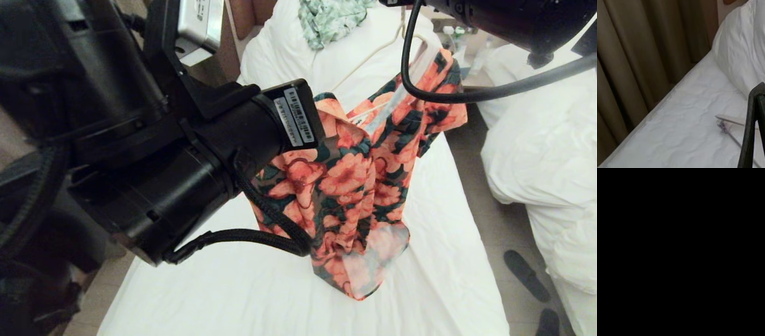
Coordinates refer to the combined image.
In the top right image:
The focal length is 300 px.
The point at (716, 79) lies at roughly 1.31 meters from the camera.
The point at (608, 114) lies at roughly 1.81 meters from the camera.
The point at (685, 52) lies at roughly 2.20 meters from the camera.
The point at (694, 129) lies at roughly 1.11 meters from the camera.
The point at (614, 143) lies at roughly 1.90 meters from the camera.
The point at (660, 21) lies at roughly 1.98 meters from the camera.
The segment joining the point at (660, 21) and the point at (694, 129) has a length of 1.05 meters.
